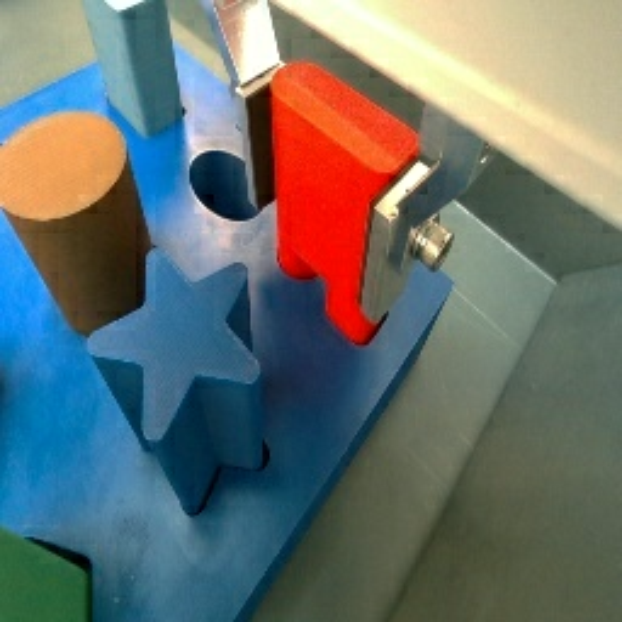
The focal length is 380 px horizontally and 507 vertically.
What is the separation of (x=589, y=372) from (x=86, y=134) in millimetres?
227

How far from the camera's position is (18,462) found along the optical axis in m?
0.126

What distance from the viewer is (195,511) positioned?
0.396 feet

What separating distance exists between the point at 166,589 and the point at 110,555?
0.064ft

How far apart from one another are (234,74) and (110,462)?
108 millimetres

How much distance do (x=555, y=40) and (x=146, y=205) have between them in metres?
0.172

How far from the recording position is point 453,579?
0.492 feet

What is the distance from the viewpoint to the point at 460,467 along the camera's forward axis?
0.189m

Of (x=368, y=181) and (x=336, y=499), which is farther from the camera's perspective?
(x=336, y=499)

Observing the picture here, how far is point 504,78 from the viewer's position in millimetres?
65

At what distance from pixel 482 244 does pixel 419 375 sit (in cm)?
9.7

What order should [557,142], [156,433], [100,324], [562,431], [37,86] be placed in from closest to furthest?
[557,142] < [156,433] < [100,324] < [562,431] < [37,86]

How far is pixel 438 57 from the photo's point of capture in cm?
7.1

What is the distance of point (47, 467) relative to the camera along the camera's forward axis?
126mm

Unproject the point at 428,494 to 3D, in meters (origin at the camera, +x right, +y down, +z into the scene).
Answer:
(0.061, 0.067, 0.183)

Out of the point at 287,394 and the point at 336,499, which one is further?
the point at 336,499

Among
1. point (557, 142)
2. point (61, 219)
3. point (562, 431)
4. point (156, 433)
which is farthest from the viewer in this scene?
point (562, 431)

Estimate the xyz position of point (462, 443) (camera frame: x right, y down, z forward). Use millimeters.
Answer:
(82, 52, 196)

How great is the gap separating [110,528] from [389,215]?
0.112 metres

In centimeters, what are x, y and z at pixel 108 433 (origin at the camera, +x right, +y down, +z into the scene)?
(-6.9, 3.3, 13.3)

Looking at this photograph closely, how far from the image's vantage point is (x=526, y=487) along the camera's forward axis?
15.9 centimetres

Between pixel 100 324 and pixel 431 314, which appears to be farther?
pixel 431 314

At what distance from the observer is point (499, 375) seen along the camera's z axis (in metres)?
0.215
